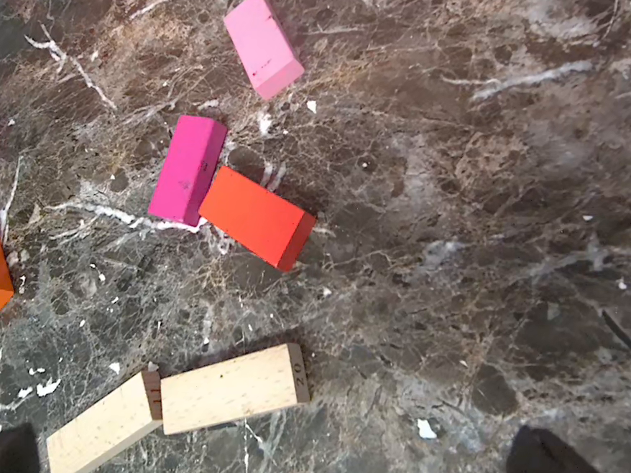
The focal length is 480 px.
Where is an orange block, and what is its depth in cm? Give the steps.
Location: (243, 210)
Endpoints: (241, 243), (270, 192)
Size in the image = sqrt((270 - 241)^2 + (243 - 192)^2) = 59 px
True size ≈ 2.9 cm
Depth = focal length * true size / size in the image = 480 * 2.9 / 59 = 23.6 cm
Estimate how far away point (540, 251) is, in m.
0.196
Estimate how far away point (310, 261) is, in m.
0.244
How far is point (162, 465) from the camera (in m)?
0.251
